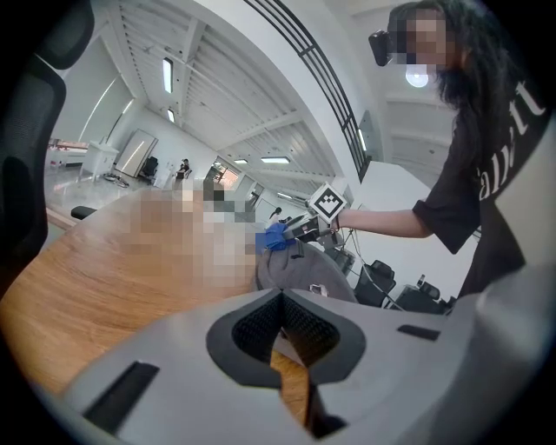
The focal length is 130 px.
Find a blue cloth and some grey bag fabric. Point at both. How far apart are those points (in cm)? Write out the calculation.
Blue cloth: at (274, 238), depth: about 31.6 cm
Grey bag fabric: at (281, 271), depth: about 23.5 cm
Gap across the image: about 5.5 cm
Depth gap = 31.6 - 23.5 = 8.1 cm
Total distance = sqrt(gap across the image^2 + depth gap^2) = sqrt(5.5^2 + 8.1^2) = 9.8 cm
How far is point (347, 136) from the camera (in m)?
2.275
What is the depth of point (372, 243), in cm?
242.6
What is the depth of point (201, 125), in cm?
331.5
